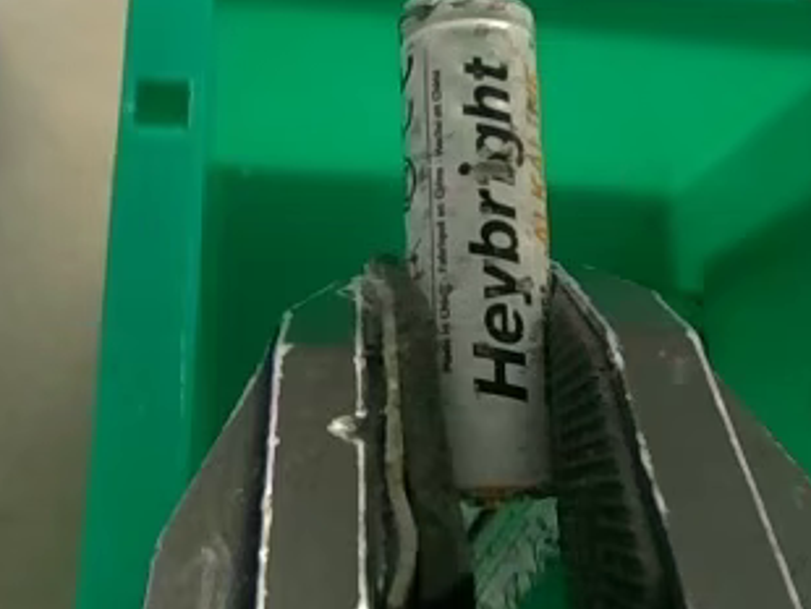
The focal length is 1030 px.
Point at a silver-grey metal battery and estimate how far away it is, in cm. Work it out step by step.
Location: (472, 241)
Opposite edges: (409, 251), (548, 241)
Size in the image = sqrt((548 - 409)**2 + (251 - 241)**2) = 139 px
Physical size ~ 1.3 cm
Distance = focal length * physical size / size in the image = 1030 * 1.3 / 139 = 9.6 cm
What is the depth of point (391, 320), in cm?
8.5
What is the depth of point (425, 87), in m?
0.100
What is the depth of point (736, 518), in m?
0.062
